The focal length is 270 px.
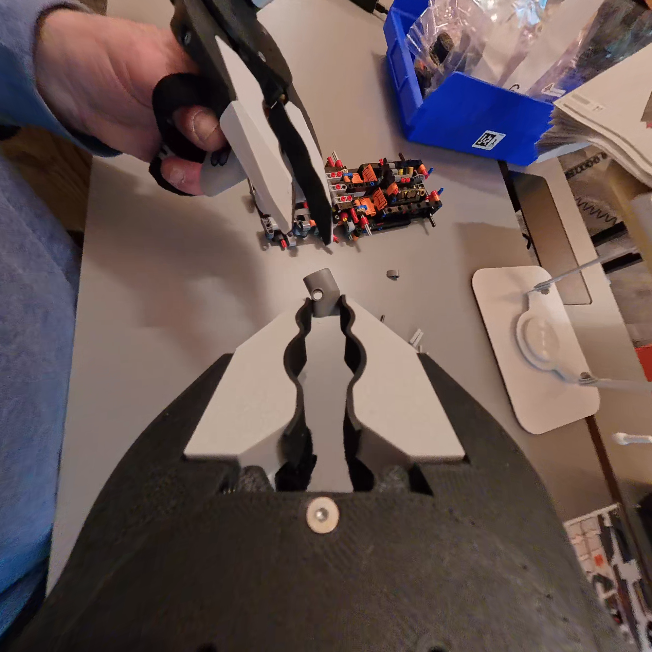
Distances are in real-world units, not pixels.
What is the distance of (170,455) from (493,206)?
0.54m

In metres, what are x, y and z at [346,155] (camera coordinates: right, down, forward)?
(0.028, -0.235, 0.377)

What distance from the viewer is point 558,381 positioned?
1.239ft

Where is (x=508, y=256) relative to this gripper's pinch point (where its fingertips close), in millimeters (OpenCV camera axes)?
(283, -93, 271)

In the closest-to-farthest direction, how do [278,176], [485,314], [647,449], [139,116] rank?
[278,176]
[139,116]
[485,314]
[647,449]

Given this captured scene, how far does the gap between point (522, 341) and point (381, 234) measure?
240mm

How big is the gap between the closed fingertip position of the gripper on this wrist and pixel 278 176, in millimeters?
69

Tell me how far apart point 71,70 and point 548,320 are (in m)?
0.55

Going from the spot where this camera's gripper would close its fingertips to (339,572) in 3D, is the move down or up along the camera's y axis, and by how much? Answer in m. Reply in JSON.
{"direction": "down", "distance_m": 0.053}

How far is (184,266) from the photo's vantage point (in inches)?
10.59

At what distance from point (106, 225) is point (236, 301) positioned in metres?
0.14

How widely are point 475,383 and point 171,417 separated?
352 mm

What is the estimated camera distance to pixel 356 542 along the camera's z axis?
46 mm

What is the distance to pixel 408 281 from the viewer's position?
0.35 metres

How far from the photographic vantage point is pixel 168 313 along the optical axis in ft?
0.83

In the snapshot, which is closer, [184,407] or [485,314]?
[184,407]

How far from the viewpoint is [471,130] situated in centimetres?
41.4

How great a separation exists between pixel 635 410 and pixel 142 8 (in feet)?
2.87

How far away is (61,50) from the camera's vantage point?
0.531 feet

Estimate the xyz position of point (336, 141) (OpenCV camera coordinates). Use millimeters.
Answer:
(14, -256, 378)

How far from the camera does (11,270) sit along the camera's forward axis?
179 mm

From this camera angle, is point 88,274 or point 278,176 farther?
point 88,274

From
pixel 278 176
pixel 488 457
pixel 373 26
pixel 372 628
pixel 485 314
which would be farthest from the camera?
pixel 373 26

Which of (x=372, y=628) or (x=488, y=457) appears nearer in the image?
(x=372, y=628)

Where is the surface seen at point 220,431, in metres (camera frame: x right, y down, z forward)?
(-0.026, 0.026, 0.068)

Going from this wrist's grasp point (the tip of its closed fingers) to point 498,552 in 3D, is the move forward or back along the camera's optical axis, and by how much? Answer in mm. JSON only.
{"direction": "back", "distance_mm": 107}

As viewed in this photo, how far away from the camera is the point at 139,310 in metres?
0.25
